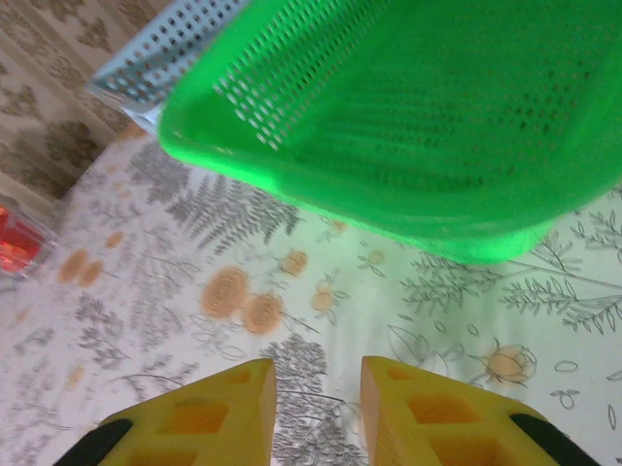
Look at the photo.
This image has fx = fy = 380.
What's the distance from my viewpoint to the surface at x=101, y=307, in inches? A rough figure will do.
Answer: The depth is 13 inches.
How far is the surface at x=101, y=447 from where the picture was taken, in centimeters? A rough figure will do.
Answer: Roughly 6 centimeters.
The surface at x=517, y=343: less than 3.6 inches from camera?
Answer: No.
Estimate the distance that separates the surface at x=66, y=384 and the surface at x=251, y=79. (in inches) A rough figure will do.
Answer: About 11 inches.
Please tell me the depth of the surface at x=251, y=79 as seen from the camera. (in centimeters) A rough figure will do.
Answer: That's 29 centimeters.
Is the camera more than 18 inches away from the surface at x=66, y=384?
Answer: No.
